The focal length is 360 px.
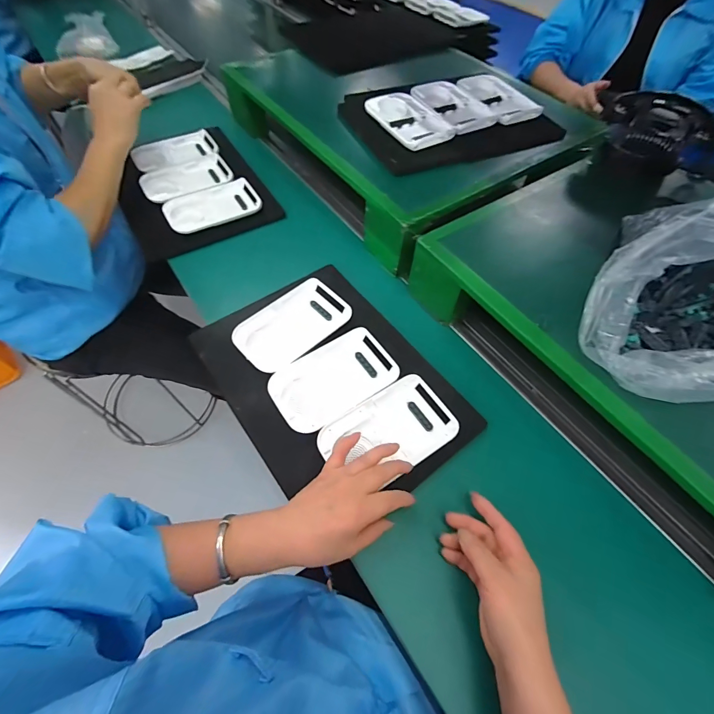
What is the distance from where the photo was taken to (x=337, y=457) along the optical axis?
0.387 metres

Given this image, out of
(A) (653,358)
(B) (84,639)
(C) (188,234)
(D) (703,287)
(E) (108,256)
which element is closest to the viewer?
(B) (84,639)

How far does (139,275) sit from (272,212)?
1.213 feet

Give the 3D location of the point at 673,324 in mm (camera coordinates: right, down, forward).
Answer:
(350, -36, 396)

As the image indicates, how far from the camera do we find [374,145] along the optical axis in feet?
1.945

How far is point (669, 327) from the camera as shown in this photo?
39.8 centimetres

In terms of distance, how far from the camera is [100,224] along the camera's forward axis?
0.536 m

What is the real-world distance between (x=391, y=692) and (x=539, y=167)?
739 millimetres

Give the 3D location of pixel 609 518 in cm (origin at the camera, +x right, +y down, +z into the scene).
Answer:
(31.4, 20.1, 44.5)

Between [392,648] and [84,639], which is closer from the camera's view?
[84,639]

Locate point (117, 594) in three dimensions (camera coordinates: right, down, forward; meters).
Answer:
(-0.188, 0.186, 0.281)

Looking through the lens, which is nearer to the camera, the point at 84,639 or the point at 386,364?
the point at 84,639

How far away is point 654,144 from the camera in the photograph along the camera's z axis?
1.806 feet

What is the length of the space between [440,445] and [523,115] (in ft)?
1.963

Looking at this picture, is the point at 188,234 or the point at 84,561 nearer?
the point at 84,561

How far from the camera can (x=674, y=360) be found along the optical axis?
359 mm

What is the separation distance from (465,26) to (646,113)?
647 millimetres

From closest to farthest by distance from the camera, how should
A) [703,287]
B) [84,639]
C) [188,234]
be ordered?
[84,639]
[703,287]
[188,234]

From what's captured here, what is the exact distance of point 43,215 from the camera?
0.477m

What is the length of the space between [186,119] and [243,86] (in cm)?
21.6

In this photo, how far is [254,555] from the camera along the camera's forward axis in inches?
12.76

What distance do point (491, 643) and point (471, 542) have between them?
0.076 metres

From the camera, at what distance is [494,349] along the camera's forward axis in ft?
1.748
